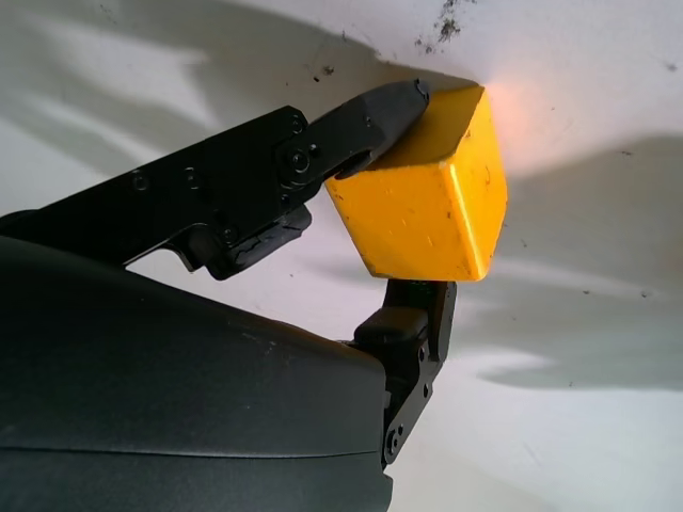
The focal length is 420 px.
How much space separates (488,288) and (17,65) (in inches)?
11.42

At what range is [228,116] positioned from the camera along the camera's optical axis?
201 millimetres

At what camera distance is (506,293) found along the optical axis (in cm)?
25.0

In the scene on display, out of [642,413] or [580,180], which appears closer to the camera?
[580,180]

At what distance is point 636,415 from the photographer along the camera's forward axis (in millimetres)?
318

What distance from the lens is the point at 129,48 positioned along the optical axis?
18.8cm

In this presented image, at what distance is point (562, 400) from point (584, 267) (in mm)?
192

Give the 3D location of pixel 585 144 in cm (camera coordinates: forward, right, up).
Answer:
(15.2, 8.6, 4.1)

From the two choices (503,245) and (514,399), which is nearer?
(503,245)

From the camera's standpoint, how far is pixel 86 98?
226mm

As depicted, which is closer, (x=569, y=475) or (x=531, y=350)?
(x=531, y=350)

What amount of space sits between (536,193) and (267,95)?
4.86 inches

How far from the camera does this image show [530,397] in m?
0.367

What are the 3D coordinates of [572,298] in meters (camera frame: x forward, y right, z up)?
(0.230, 0.123, -0.023)

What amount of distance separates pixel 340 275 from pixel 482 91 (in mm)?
170

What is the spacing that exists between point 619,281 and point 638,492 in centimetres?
41.2

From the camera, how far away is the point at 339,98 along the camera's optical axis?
17.1 cm

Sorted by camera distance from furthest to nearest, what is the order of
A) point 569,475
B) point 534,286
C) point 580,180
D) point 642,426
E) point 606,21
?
point 569,475
point 642,426
point 534,286
point 580,180
point 606,21

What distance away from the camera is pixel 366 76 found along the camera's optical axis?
159mm

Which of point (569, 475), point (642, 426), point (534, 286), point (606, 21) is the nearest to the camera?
point (606, 21)

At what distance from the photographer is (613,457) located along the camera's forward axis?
1.343 ft

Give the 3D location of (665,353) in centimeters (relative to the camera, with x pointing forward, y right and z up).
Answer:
(24.1, 18.3, -5.6)
